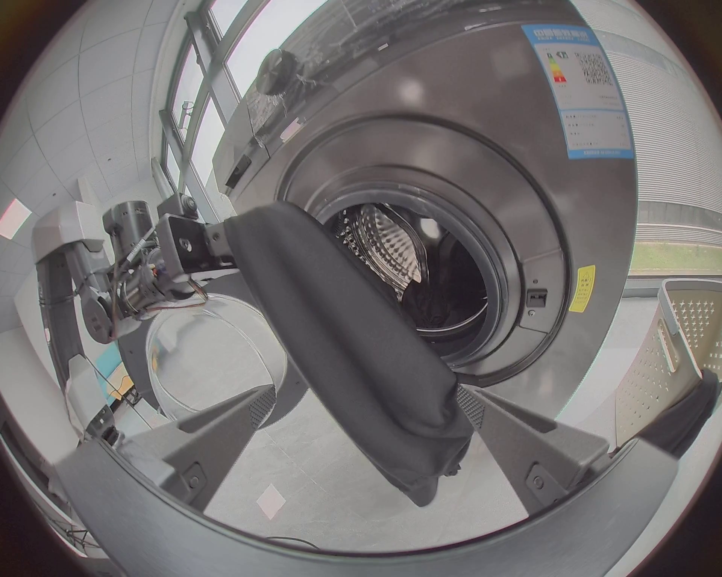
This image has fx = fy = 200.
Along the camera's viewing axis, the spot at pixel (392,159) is 168 millimeters out.
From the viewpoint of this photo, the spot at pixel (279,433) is 629 millimeters away.
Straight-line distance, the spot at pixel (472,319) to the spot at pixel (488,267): 168 millimeters.
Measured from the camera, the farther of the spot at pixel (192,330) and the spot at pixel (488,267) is the spot at pixel (192,330).
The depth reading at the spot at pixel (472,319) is 314 millimeters.
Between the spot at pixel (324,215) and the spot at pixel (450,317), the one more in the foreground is the spot at pixel (324,215).
